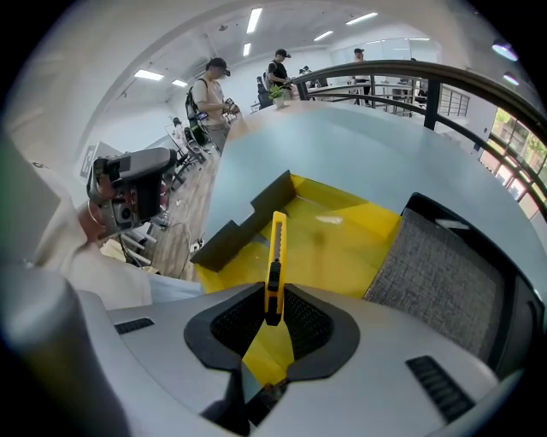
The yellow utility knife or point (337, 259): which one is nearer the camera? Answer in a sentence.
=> Of the yellow utility knife and point (337, 259), the camera is closer to the yellow utility knife.
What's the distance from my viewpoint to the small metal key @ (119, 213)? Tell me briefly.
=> I can't spot any small metal key.
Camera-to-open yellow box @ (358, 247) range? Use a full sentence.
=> The distance between the camera and the open yellow box @ (358, 247) comes out to 13.4 cm.
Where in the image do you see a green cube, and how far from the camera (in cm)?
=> I can't tell, because I don't see any green cube.
